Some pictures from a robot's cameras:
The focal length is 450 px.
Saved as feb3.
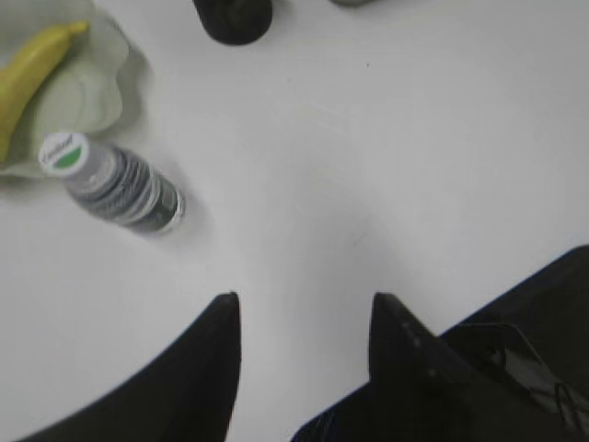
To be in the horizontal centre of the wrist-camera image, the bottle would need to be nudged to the right.
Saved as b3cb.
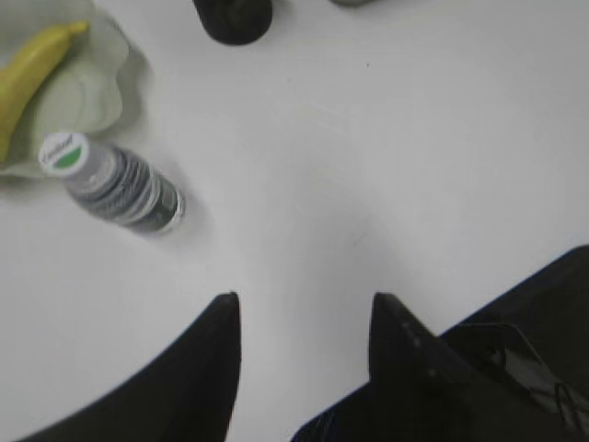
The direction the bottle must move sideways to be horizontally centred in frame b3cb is right.
